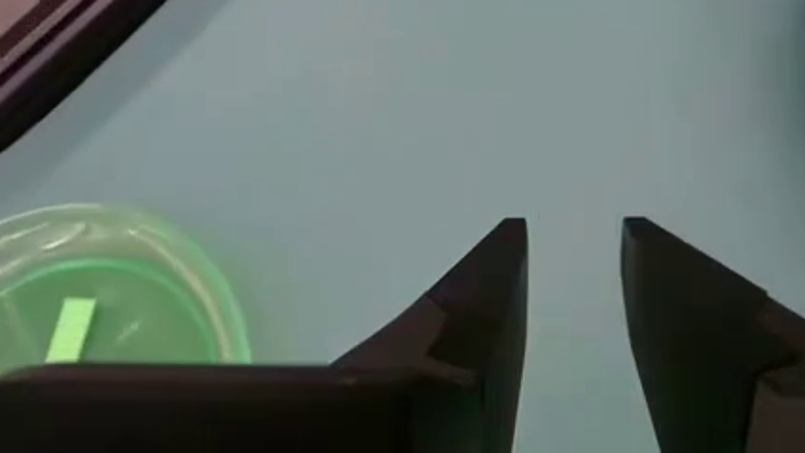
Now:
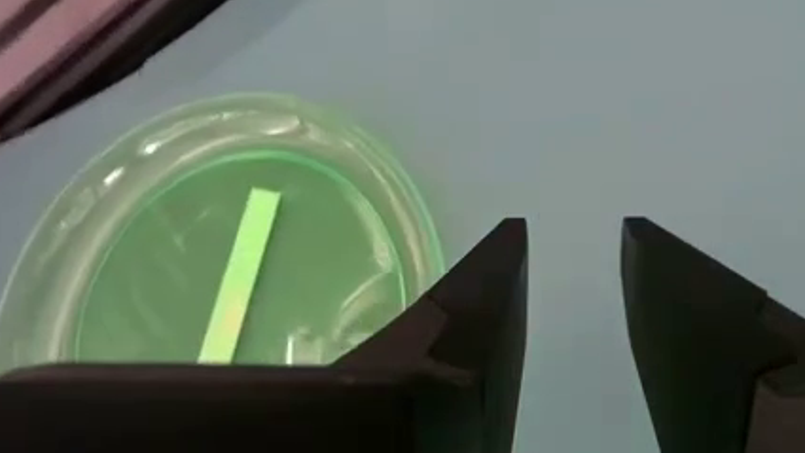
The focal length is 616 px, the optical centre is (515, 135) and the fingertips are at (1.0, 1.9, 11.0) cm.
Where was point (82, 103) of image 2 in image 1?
out of view
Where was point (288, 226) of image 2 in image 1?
[103, 333]
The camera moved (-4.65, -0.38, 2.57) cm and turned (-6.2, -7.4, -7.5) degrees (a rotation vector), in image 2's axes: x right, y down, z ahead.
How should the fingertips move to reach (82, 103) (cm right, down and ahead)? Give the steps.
Same point in image 1: out of view, so can't triangulate
Depth ≈ 25.4 cm
Right of the camera ≈ -18.1 cm
Down from the camera ≈ -1.3 cm
Offset = (right, down, depth) - fingertips = (-18.1, -1.3, 25.4) - (1.0, 1.9, 11.0) = (-19.1, -3.2, 14.4) cm
Would closing now pinch that exact spot? no
